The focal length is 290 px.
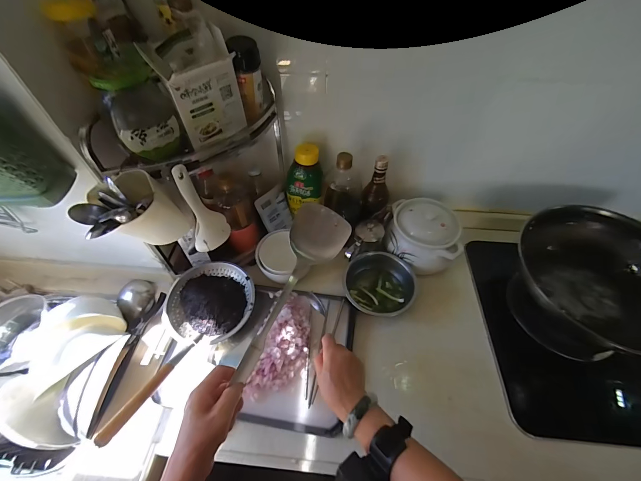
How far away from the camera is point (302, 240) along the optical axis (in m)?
0.48

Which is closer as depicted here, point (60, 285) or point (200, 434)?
point (200, 434)

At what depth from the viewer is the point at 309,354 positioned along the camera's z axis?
58.8cm

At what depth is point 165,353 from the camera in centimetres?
59.3

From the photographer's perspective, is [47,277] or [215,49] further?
[47,277]

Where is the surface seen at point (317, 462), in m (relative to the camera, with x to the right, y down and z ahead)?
(-0.005, 0.380, 0.500)

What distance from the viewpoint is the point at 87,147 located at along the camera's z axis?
1.384ft

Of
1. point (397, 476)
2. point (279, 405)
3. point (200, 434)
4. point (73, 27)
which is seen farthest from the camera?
point (279, 405)

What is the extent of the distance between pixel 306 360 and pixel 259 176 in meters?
0.42

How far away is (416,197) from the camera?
73.5 centimetres

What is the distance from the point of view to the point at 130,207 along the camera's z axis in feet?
1.41

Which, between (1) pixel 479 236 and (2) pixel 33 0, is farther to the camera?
(1) pixel 479 236

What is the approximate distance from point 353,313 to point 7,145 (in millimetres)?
616

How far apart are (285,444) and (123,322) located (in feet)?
1.44

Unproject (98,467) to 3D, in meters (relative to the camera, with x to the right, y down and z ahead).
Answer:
(-0.376, 0.385, 0.496)

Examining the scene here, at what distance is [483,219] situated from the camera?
2.545ft

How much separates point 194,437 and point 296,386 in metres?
0.26

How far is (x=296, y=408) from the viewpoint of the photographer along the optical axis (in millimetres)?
531

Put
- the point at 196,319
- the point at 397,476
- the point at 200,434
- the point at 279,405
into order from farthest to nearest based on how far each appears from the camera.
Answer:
the point at 196,319, the point at 279,405, the point at 397,476, the point at 200,434

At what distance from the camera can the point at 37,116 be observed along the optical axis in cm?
40.3

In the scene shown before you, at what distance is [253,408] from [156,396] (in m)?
0.18

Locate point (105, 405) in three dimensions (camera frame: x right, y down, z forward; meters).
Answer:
(-0.398, 0.305, 0.540)

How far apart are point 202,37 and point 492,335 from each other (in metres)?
0.75
